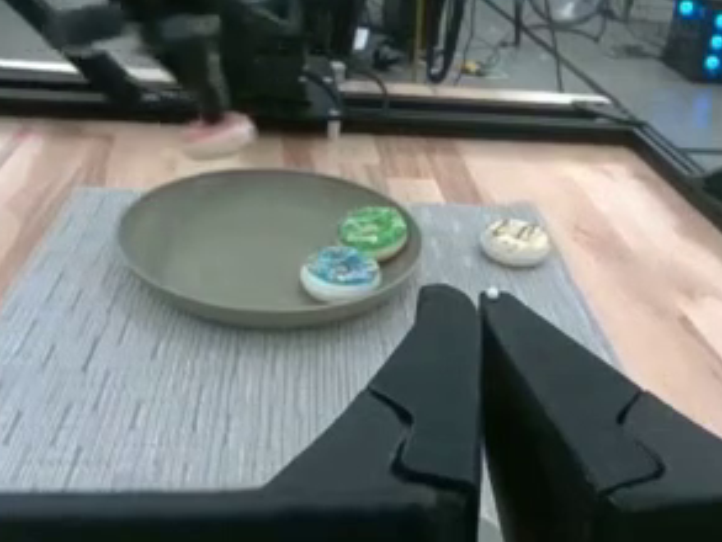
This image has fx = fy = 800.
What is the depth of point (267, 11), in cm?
47.3
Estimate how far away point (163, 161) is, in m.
0.67
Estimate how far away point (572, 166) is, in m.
0.76
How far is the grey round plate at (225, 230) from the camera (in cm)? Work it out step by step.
True size ≈ 19.1 cm
Edge pixels: (121, 248), (420, 248)
Apparent size = 420 - 121 = 299 px
Depth = focal length * true size / apparent size = 800 * 19.1 / 299 = 51.1 cm
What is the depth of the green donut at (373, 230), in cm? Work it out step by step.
True size ≈ 4.5 cm
Edge pixels: (341, 234), (407, 234)
Apparent size = 407 - 341 = 66 px
Depth = focal length * true size / apparent size = 800 * 4.5 / 66 = 54.5 cm
